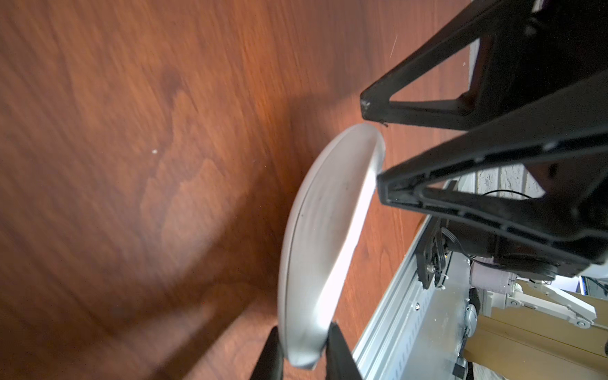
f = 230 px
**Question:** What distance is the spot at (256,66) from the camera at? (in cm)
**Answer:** 10.4 cm

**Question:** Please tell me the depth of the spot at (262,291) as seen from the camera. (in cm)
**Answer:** 11.2 cm

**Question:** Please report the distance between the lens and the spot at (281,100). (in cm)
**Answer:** 11.5 cm

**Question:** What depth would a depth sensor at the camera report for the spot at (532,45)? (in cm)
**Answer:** 10.8 cm

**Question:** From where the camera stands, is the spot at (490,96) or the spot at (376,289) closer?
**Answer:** the spot at (490,96)

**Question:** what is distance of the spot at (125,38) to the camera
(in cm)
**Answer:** 7.1 cm

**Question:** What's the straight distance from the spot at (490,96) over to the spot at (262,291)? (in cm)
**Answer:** 15.3 cm

